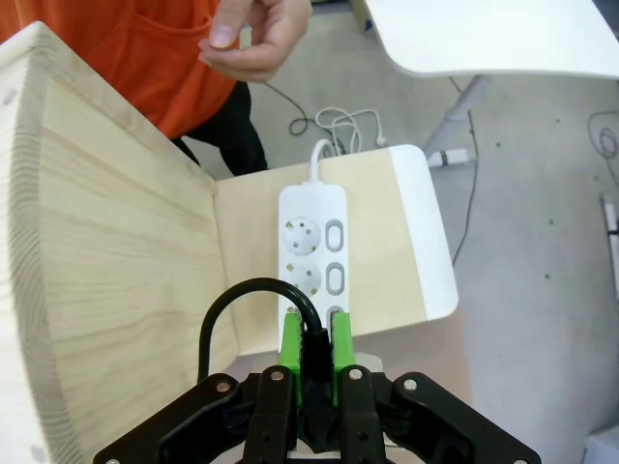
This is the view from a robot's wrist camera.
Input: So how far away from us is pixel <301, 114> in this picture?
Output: The camera is 56.9 inches from pixel <301, 114>.
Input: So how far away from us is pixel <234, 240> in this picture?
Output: The camera is 15.0 inches from pixel <234, 240>.
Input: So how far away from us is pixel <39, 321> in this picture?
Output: The camera is 4.0 inches from pixel <39, 321>.
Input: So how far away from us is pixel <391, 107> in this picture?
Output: The camera is 56.3 inches from pixel <391, 107>.
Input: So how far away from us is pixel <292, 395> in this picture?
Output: The camera is 3.8 inches from pixel <292, 395>.
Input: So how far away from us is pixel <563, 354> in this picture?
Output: The camera is 48.9 inches from pixel <563, 354>.
